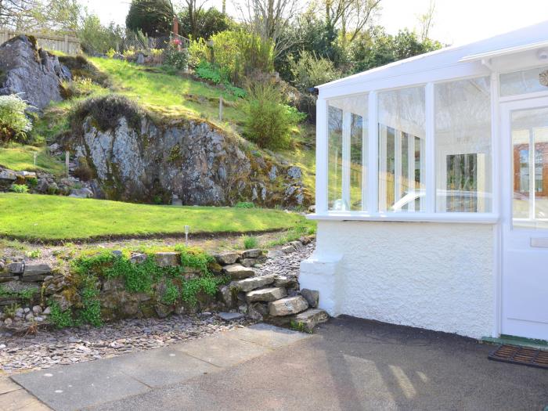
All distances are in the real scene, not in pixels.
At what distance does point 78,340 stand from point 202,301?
1728 mm

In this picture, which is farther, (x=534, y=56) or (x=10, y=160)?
(x=10, y=160)

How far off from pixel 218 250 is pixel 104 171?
6495 mm

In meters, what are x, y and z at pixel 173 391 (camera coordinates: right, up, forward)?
(-0.81, -1.49, 3.55)

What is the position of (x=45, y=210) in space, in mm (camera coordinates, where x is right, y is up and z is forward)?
(-4021, -83, 7824)

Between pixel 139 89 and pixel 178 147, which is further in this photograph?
pixel 139 89

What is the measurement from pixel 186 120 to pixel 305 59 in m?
12.0

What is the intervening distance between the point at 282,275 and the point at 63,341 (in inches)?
118

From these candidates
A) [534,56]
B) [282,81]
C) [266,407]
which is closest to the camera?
[266,407]

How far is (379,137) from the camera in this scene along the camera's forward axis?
19.4ft

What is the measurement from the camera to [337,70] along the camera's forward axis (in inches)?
926

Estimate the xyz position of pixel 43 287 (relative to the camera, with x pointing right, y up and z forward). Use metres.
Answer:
(-2.61, -0.93, 5.03)

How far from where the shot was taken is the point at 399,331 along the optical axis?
5.36 m

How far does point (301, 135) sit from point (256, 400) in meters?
15.8

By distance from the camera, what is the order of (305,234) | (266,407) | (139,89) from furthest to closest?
(139,89)
(305,234)
(266,407)

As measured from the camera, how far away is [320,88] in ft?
20.6

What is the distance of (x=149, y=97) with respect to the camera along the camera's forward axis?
16.1 m

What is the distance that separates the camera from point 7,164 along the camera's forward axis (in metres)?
10.4

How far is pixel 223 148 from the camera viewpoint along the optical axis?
500 inches

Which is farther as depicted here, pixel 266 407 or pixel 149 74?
pixel 149 74

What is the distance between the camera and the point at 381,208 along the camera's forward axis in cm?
582

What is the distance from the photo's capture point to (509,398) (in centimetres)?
351

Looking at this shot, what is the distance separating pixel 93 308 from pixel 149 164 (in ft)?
24.6
